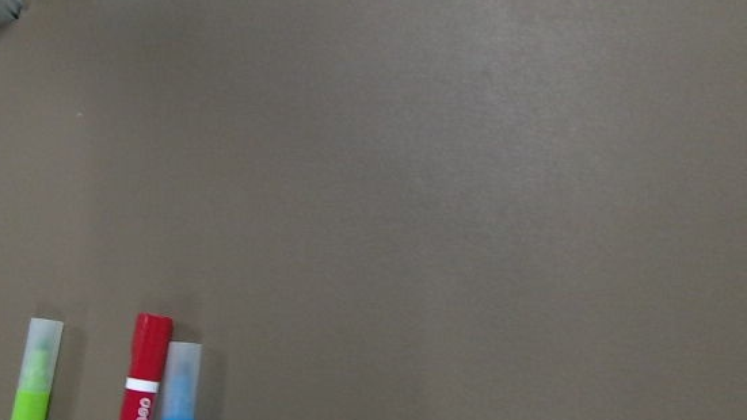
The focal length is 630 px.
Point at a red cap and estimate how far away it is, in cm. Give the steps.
Location: (152, 336)
Edge pixels: (143, 378), (156, 314)
Apparent size = √((156 - 143)² + (378 - 314)²) = 65 px
True size ≈ 3.0 cm
Distance = focal length × true size / apparent size = 630 × 3.0 / 65 = 29.1 cm
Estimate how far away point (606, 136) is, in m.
0.29
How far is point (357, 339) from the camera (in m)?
0.29
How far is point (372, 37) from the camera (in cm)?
31.5
